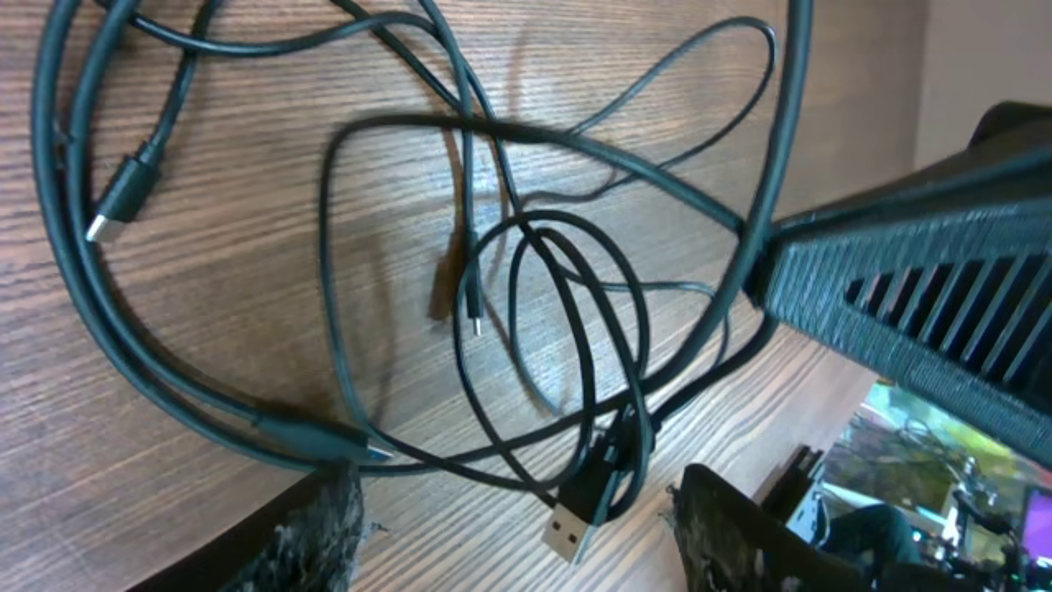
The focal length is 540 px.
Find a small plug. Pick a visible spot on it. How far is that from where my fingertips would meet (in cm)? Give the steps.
Where the fingertips would meet: at (521, 486), depth ≈ 9.5 cm
Small plug: at (129, 188), depth ≈ 13.0 cm
Forward = object depth − fingertip depth = 13.0 − 9.5 = 3.5 cm
Right of the fingertips ≈ -9.8 cm
Down from the fingertips ≈ -6.1 cm
Straight-line distance = √(forward² + right² + down²) = √(3.5² + (-9.8)² + (-6.1)²) = 12.1 cm
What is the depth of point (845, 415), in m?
0.660
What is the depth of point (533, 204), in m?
0.237
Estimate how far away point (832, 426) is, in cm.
62.6
